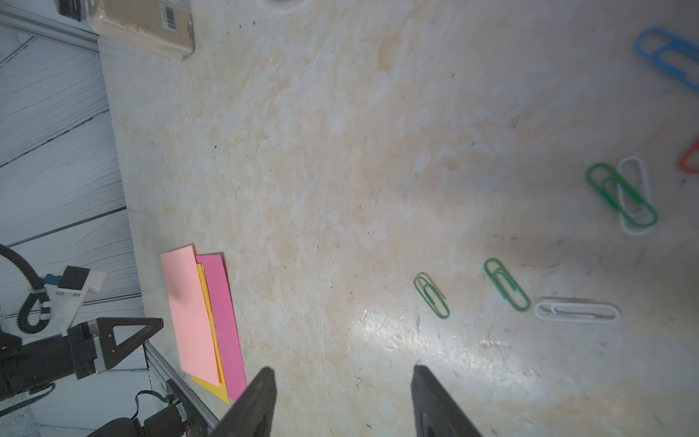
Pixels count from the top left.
Question: Gripper needs to face the white paperclip at pixel 549,310. What's the shift across and up/down? [millimetres]
Answer: 95 millimetres right and 6 millimetres up should do it.

Question: Measure the gap from the fingertips to the pink sheet at pixel 185,293. [millimetres]
Answer: Approximately 426 millimetres.

Question: How far must you still advance to be level with the white paperclip at pixel 549,310? [millimetres]
Answer: 26 millimetres in the pointing direction.

